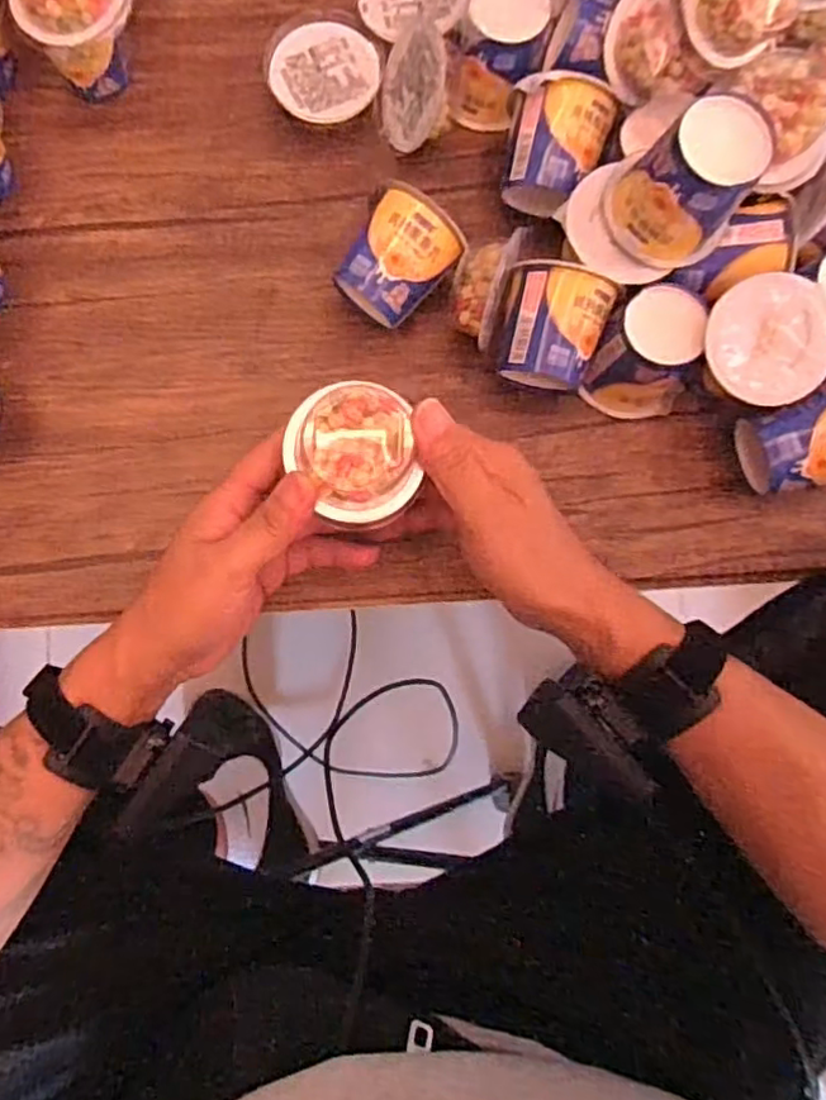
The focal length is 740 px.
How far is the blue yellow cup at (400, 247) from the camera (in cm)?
44.0
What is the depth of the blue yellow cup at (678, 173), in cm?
38.1
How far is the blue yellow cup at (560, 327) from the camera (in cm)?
43.6
